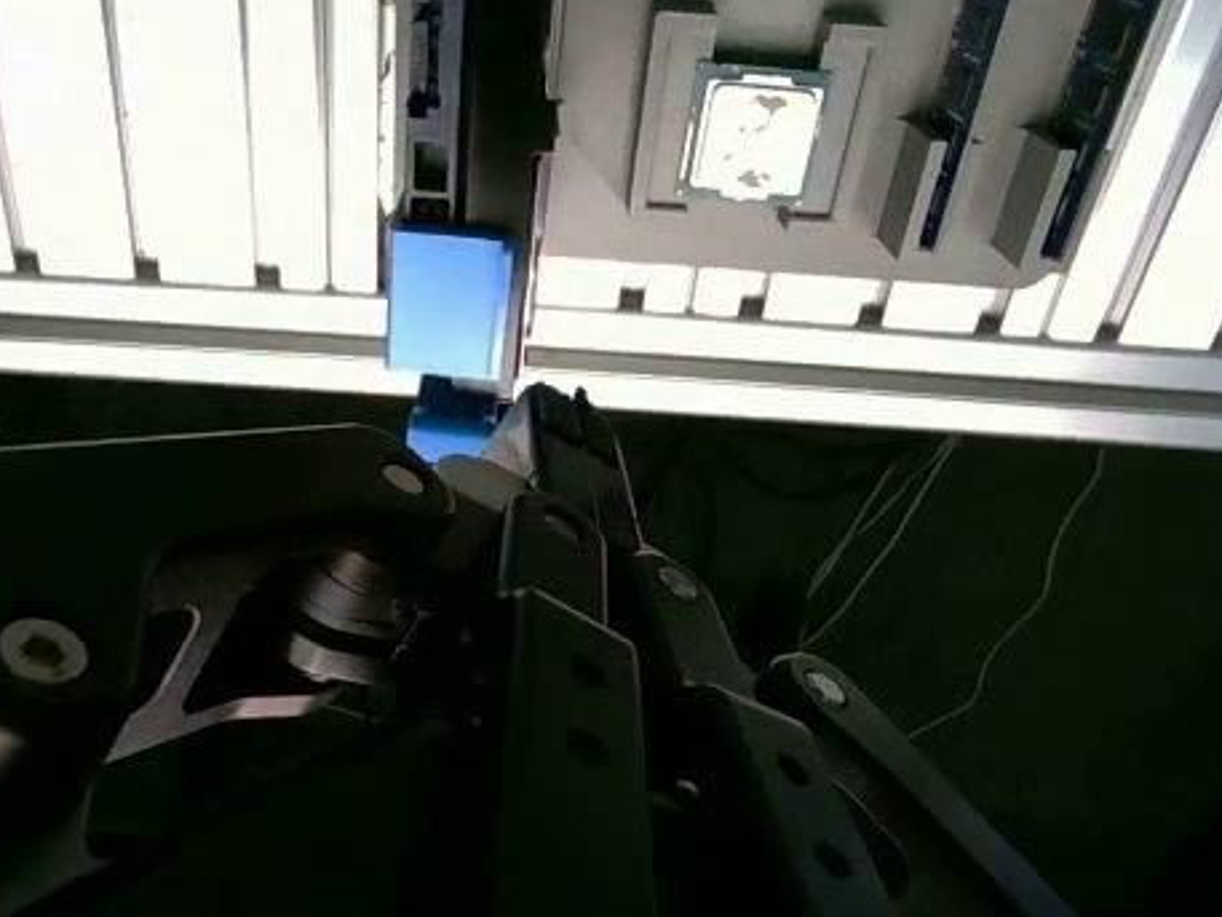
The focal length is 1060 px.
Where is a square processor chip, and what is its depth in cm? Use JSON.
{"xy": [752, 135], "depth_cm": 29.7}
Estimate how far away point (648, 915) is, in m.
0.072
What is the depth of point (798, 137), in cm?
29.7
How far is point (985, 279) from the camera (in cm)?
33.2
